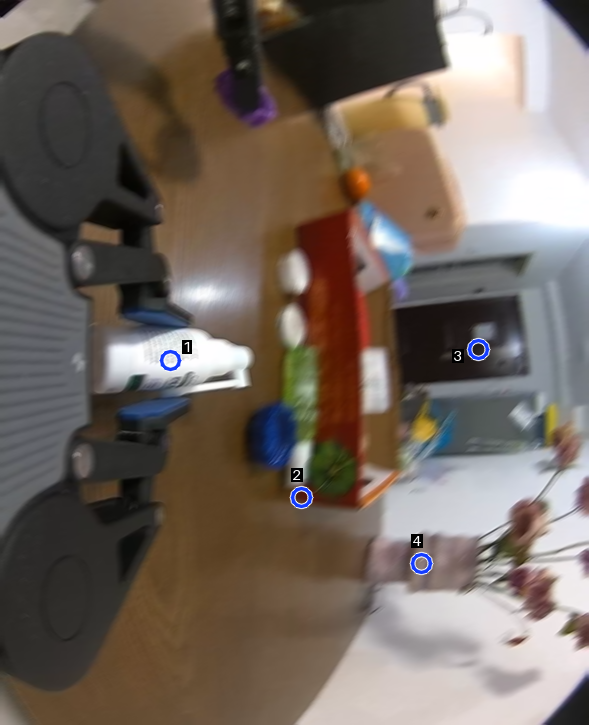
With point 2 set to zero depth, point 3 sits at 371 centimeters.
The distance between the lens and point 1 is 12 centimeters.
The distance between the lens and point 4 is 52 centimeters.
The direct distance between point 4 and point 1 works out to 66 centimeters.
